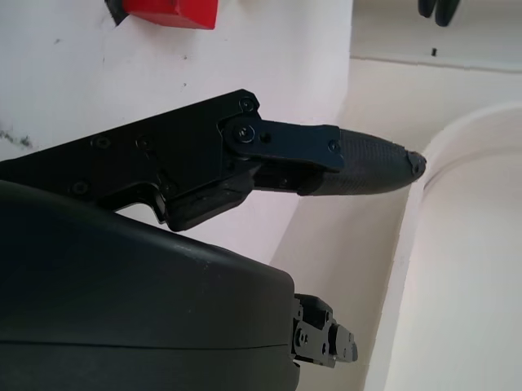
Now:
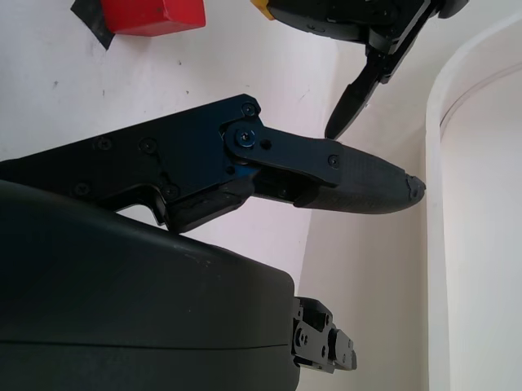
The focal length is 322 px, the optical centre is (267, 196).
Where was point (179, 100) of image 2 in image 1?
[175, 91]
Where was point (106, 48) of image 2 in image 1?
[116, 24]
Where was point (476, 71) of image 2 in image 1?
[469, 144]
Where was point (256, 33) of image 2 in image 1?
[269, 53]
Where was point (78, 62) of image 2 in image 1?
[86, 28]
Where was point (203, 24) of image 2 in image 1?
[212, 27]
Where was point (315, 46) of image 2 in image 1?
[325, 82]
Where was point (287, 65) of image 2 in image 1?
[293, 91]
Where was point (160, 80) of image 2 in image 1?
[161, 67]
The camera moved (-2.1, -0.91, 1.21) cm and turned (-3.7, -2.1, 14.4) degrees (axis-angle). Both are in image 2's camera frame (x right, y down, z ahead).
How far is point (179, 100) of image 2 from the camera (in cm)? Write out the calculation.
Match in image 1: (175, 91)
Lens distortion: small
Corrected for the turn = (175, 91) rotated by (3.7, 2.1, -14.4) degrees = (160, 94)
Disparity in x = 160 − 179 = -19 px
Pixels from centre = 160 − 267 = -107 px
Depth = (focal length × move right − pixels from centre × move ahead) ÷ disparity = (322 × (-2.1) − (-107) × 1.21) ÷ (-19) = (-676.2 − (-129.47)) ÷ (-19) = -546.73 ÷ (-19) = 28.8 cm
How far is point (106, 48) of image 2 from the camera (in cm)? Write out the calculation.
Match in image 1: (116, 24)
Lens distortion: small
Corrected for the turn = (116, 24) rotated by (3.7, 2.1, -14.4) degrees = (84, 43)
Disparity in x = 84 − 106 = -22 px
Pixels from centre = 84 − 267 = -183 px
Depth = (focal length × move right − pixels from centre × move ahead) ÷ disparity = (322 × (-2.1) − (-183) × 1.21) ÷ (-22) = (-676.2 − (-221.43)) ÷ (-22) = -454.77 ÷ (-22) = 20.7 cm
